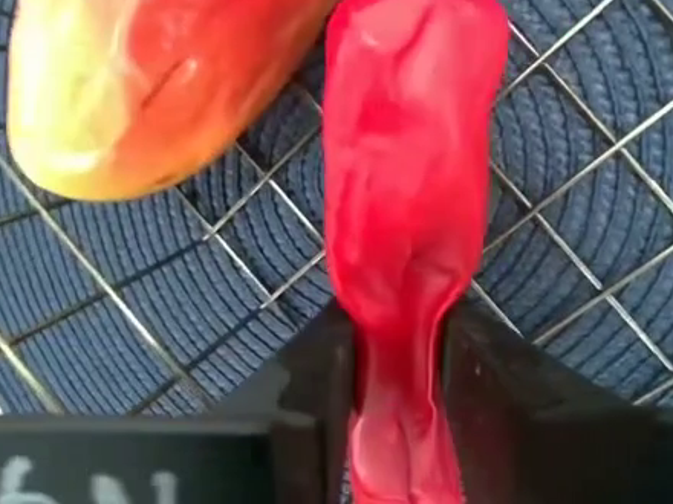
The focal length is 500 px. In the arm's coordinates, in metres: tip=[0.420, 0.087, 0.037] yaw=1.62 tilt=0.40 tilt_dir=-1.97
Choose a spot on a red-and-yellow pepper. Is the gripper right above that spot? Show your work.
Red-and-yellow pepper: at (170, 61)
Going straight down, the gripper lands at: (392, 316)
Error right in the image ≈ -0.040 m
Error up in the image ≈ 0.054 m
Image right, in the arm's axes = (cos(yaw), sin(yaw)) = (cos(1.62), sin(1.62)) = (-0.049, 0.999)
Image up, in the arm's axes = (-sin(yaw), cos(yaw)) = (-0.999, -0.049)
Move = error right × image right + error up × image up = -0.040 × (-0.049, 0.999) + 0.054 × (-0.999, -0.049) = (-0.052, -0.043) m
Target = tip + move = (0.420, 0.087) + (-0.052, -0.043) = (0.368, 0.044) m
Length of the move = √((-0.052)² + (-0.043)²) = 0.067 m
Lined up (within 0.02 m)? 0.067 ≥ 0.02, so no
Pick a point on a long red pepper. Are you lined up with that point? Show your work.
Long red pepper: at (406, 184)
Going straight down, the gripper lands at: (392, 316)
Error right in the image ≈ 0.006 m
Error up in the image ≈ 0.031 m
Image right, in the arm's axes = (cos(yaw), sin(yaw)) = (cos(1.62), sin(1.62)) = (-0.049, 0.999)
Image up, in the arm's axes = (-sin(yaw), cos(yaw)) = (-0.999, -0.049)
Move = error right × image right + error up × image up = 0.006 × (-0.049, 0.999) + 0.031 × (-0.999, -0.049) = (-0.031, 0.004) m
Target = tip + move = (0.420, 0.087) + (-0.031, 0.004) = (0.389, 0.091) m
Length of the move = √((-0.031)² + 0.004²) = 0.031 m
Lined up (within 0.02 m)? 0.031 ≥ 0.02, so no
